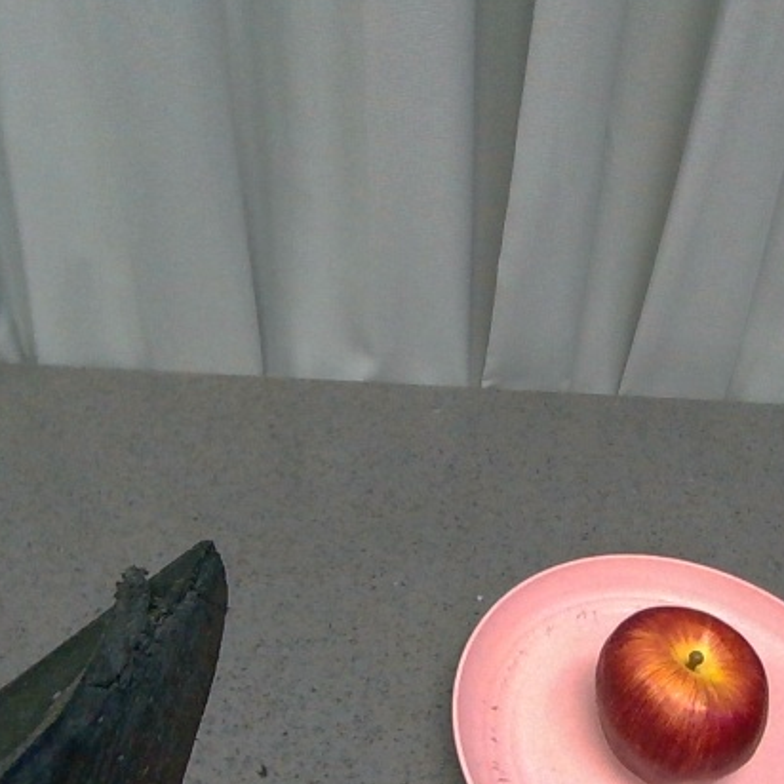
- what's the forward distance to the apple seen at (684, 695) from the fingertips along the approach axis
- The apple seen at (684, 695): 6.0 in.
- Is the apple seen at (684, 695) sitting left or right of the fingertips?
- It's right for the apple seen at (684, 695).
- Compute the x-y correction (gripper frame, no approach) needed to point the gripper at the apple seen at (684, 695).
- It's 3.4 in right and 7.9 in down.
